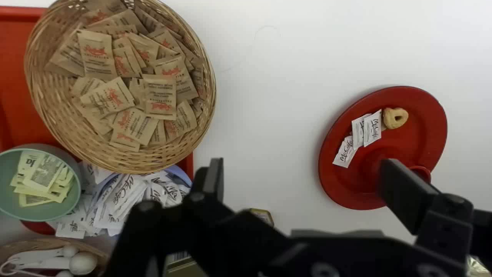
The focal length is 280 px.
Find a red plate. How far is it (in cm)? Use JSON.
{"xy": [426, 115], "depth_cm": 52.4}
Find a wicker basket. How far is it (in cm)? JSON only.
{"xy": [207, 115], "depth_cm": 39.1}
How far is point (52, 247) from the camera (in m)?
0.504
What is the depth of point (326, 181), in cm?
54.5
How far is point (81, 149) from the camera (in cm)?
38.8
